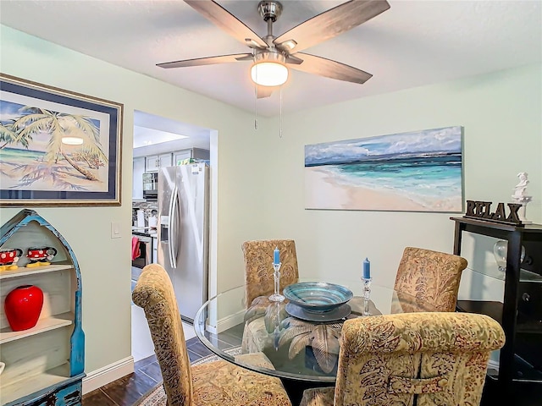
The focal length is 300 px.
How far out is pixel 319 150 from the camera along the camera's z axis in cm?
339

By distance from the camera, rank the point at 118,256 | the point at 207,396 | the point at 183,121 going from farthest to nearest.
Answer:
the point at 183,121 > the point at 118,256 > the point at 207,396

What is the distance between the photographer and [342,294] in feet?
6.35

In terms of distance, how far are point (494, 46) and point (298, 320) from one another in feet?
7.11

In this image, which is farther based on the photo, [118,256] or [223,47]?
[118,256]

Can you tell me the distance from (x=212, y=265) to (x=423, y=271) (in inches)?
82.6

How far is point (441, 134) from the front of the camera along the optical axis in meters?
2.66

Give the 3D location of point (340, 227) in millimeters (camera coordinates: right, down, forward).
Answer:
(748, 267, 3236)

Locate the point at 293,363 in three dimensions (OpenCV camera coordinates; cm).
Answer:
(10, 72, 135)

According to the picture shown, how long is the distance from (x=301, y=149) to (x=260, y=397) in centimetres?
267

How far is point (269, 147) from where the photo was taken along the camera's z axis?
12.6 ft

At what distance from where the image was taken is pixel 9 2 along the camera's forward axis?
62.8 inches

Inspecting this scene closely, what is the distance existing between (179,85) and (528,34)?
2585 mm

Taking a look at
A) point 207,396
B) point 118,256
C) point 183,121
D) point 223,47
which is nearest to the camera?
point 207,396

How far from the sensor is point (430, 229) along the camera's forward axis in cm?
273

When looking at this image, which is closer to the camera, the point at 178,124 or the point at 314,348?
the point at 314,348

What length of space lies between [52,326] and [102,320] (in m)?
0.43

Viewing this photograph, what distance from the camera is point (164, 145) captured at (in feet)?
15.5

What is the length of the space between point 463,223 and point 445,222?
0.93 ft

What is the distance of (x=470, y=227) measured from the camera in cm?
232

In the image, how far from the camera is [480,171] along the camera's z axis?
250cm

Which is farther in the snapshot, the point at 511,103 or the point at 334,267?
the point at 334,267

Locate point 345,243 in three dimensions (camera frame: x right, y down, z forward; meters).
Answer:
(0.78, 0.43, 3.20)
